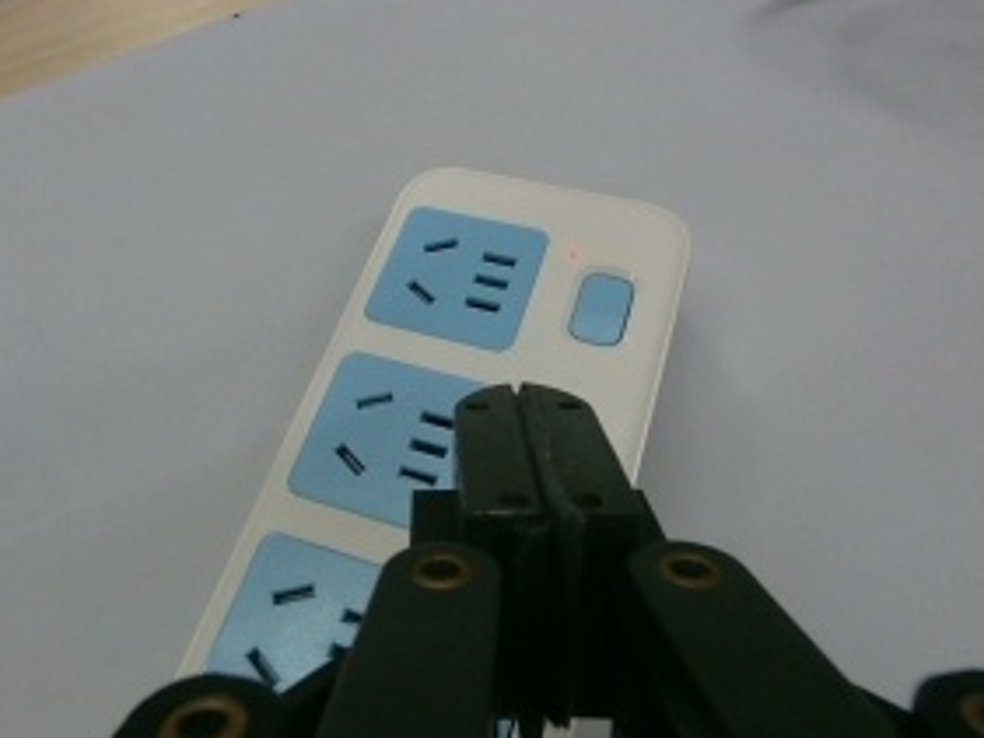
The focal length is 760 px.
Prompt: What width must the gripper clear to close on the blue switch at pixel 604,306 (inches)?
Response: About 0.5 inches.

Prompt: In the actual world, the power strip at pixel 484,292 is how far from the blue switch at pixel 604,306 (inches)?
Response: They're about 1.0 inches apart.

